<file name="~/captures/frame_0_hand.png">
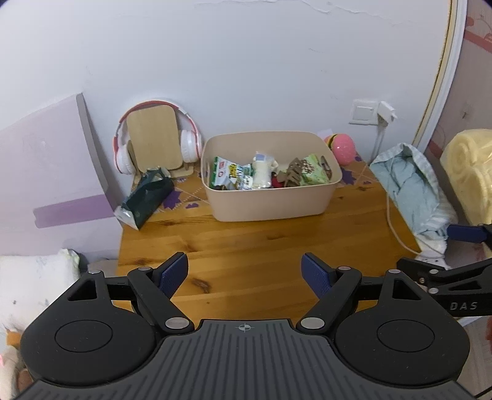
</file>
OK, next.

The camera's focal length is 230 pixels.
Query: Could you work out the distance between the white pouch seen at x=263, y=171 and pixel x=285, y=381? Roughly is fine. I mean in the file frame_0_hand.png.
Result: 20 inches
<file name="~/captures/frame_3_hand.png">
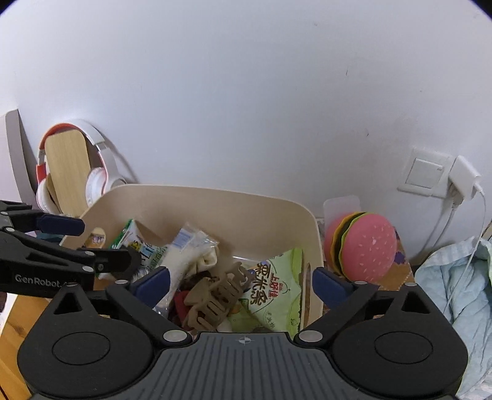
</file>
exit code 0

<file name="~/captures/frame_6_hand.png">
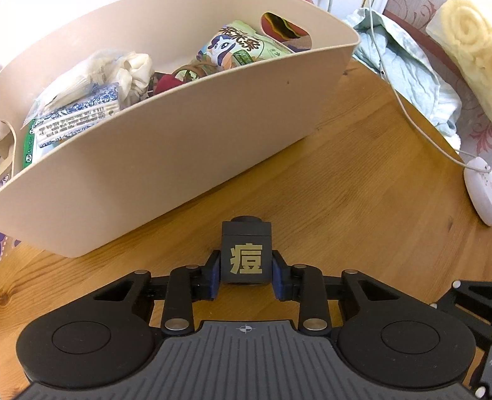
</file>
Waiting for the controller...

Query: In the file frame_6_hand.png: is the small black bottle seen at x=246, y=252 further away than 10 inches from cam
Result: no
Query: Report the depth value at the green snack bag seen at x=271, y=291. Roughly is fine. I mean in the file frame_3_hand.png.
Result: 9 inches
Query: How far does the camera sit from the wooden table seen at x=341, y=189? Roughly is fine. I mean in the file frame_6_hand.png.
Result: 9 inches
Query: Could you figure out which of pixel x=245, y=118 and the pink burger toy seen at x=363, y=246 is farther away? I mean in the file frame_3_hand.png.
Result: pixel x=245, y=118
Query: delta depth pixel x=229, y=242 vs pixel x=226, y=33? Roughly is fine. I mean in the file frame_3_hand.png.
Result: 5 inches
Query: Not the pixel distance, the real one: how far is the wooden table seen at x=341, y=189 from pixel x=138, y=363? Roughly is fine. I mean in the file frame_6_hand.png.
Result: 9 inches
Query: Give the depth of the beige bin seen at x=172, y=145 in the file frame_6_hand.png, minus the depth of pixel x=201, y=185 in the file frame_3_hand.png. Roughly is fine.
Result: -11 inches
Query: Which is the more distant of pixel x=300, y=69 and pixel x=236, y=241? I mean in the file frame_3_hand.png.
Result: pixel x=236, y=241
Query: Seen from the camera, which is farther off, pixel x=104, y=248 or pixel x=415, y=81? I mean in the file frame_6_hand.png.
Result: pixel x=415, y=81
